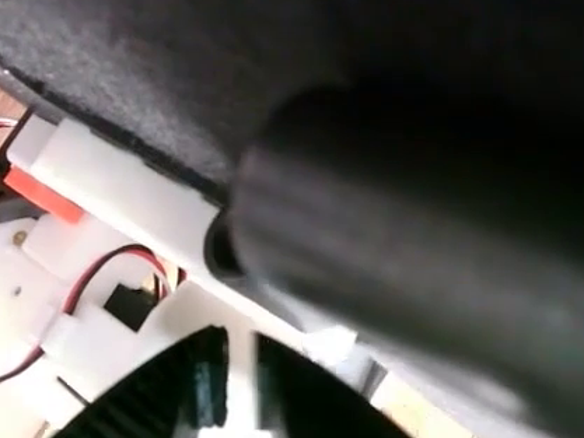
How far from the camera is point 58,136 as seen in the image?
0.492 feet

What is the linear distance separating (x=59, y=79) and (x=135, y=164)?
0.029m

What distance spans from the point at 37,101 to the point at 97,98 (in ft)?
0.141

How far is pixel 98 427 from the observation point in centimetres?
9.7

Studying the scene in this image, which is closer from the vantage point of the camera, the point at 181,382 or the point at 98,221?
the point at 181,382

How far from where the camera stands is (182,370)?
0.374ft

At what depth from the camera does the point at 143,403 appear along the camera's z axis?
104mm

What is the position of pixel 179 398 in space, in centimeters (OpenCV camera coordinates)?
(-1.9, 3.1, 10.6)

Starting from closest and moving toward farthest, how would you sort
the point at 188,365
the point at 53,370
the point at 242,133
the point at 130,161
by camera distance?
the point at 242,133 < the point at 188,365 < the point at 130,161 < the point at 53,370

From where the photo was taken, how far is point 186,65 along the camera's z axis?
0.079m

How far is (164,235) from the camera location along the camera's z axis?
143 mm

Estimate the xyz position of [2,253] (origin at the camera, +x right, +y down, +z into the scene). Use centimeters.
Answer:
(-9.0, 1.1, 19.5)

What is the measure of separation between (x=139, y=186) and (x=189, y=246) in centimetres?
1.9

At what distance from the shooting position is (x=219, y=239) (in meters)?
0.123

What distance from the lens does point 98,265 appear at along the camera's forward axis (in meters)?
0.171

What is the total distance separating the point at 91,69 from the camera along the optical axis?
0.340ft

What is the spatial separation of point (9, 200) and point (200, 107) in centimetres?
11.4

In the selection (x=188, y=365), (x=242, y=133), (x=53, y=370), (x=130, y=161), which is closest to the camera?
(x=242, y=133)

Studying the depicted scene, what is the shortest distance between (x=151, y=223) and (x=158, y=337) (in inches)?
1.57

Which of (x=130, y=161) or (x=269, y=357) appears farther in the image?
(x=130, y=161)

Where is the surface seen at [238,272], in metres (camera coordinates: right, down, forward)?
(-0.010, 0.010, 0.122)

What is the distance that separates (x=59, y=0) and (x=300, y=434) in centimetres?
7.2

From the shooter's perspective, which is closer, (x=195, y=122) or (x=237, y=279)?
(x=195, y=122)
